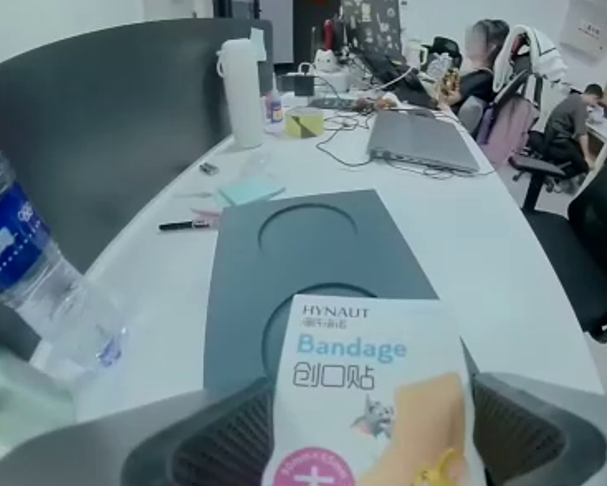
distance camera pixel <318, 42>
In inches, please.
The camera is 34.4 in from pixel <318, 42>.

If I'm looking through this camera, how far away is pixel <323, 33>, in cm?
About 85.2 cm from the camera.

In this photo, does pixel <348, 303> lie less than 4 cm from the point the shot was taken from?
no

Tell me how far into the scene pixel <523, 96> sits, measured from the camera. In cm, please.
Pixel <523, 96> sits about 83.3 cm away.

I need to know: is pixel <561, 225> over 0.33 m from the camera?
yes

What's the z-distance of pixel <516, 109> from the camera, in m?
0.880 m or so.

